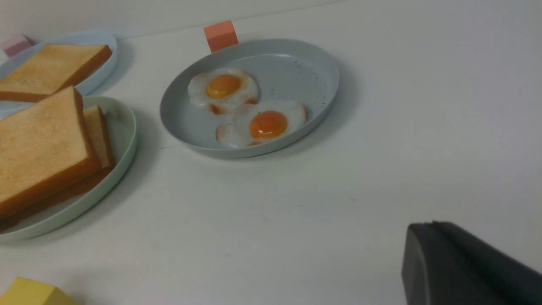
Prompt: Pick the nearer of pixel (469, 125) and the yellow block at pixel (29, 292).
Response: The yellow block at pixel (29, 292).

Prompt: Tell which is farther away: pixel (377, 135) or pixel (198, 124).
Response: Pixel (198, 124).

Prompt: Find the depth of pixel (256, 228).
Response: 29.5 centimeters.

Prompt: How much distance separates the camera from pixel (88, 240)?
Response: 31.8 centimeters.

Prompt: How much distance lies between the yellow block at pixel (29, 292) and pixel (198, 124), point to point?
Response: 20.5 centimeters.

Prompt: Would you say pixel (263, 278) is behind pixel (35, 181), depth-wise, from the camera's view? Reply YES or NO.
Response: NO.

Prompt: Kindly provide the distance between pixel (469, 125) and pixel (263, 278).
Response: 21.5 centimeters.

